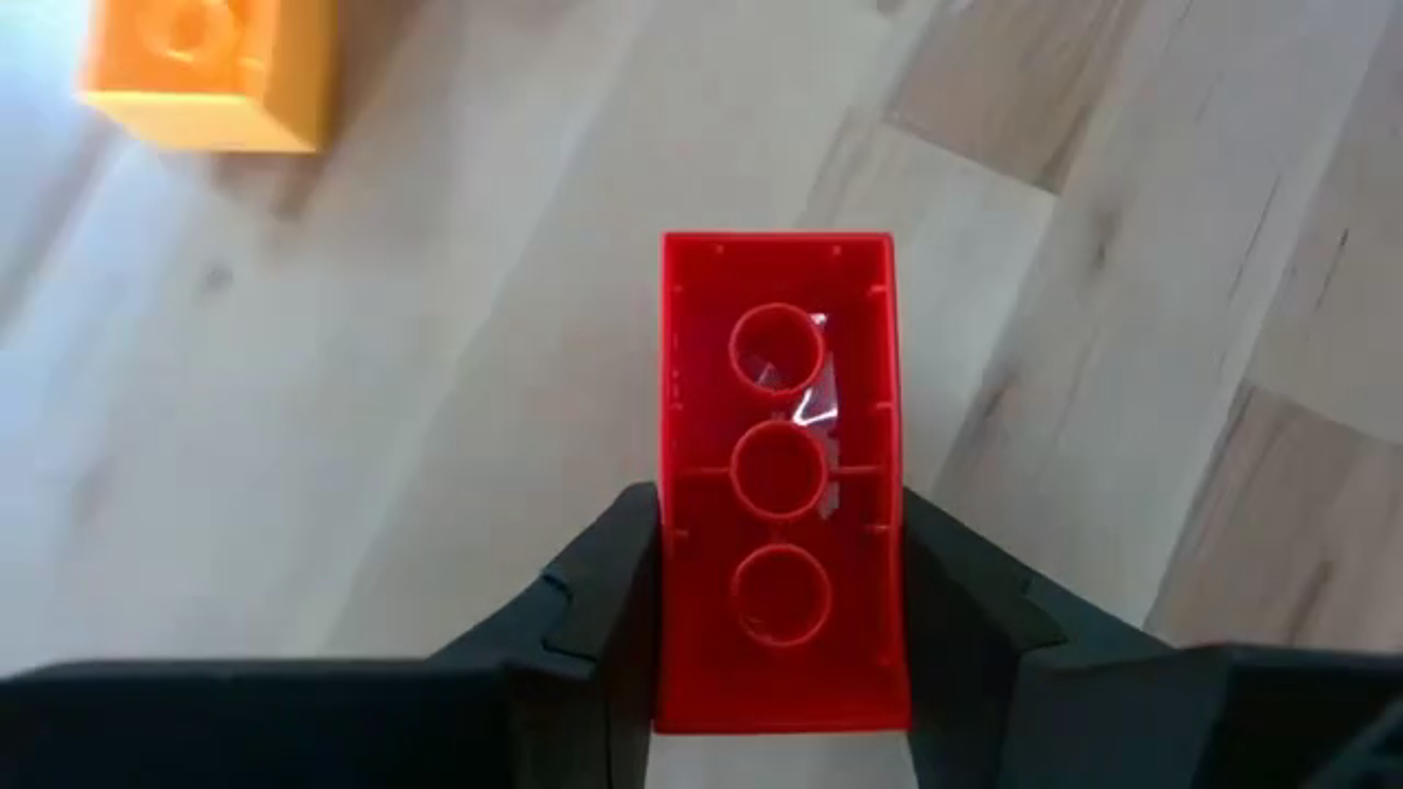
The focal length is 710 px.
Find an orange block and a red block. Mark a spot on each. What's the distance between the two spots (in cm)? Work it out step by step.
Orange block: pixel (207, 73), depth: about 12.3 cm
Red block: pixel (781, 391), depth: about 9.2 cm
Difference across the image: about 11.2 cm
Depth difference = 12.3 - 9.2 = 3.1 cm
Total distance = sqrt(difference across the image^2 + depth difference^2) = sqrt(11.2^2 + 3.1^2) = 11.6 cm
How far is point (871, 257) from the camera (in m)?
0.095
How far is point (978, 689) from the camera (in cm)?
7.0
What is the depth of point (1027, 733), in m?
0.062
